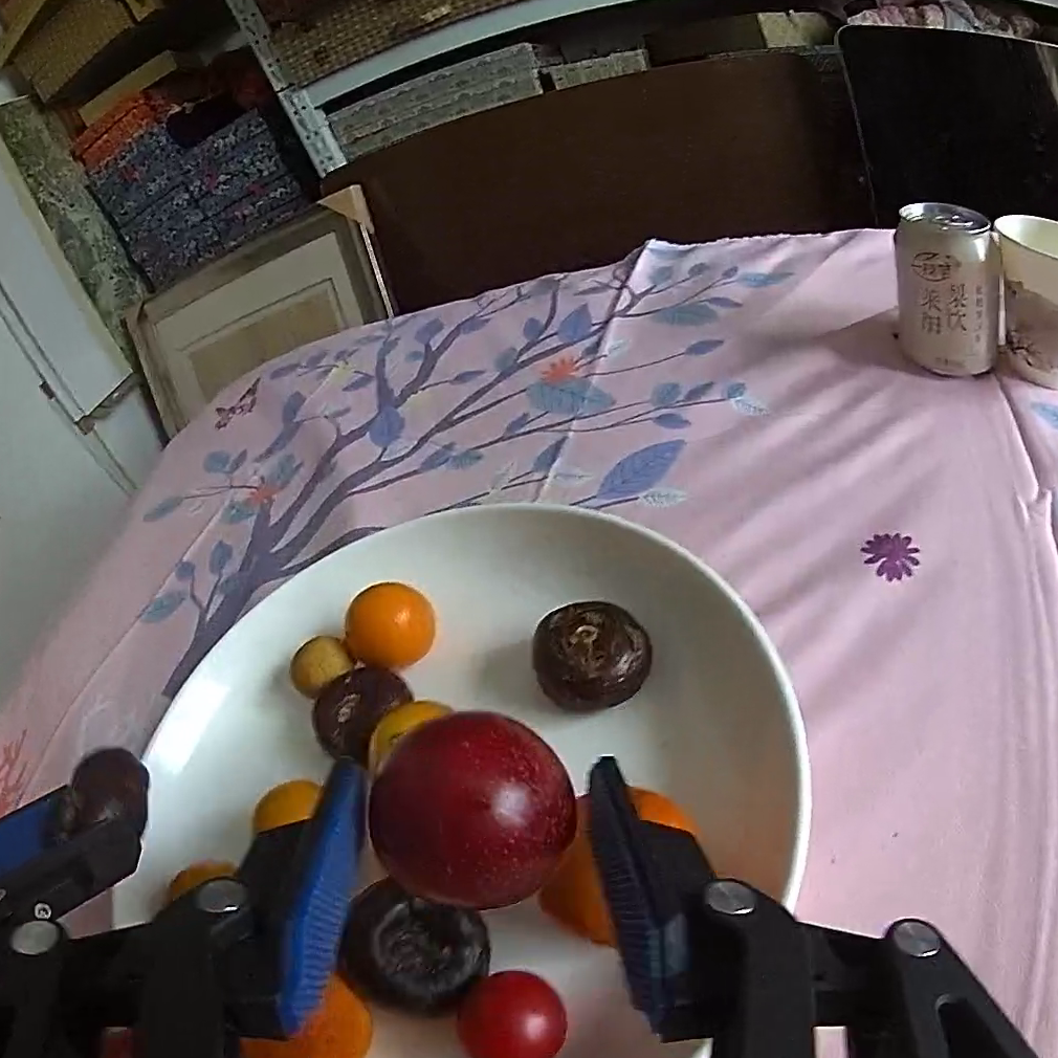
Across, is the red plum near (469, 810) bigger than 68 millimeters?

No

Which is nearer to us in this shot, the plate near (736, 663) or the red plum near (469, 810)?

red plum

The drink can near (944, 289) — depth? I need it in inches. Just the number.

9.4

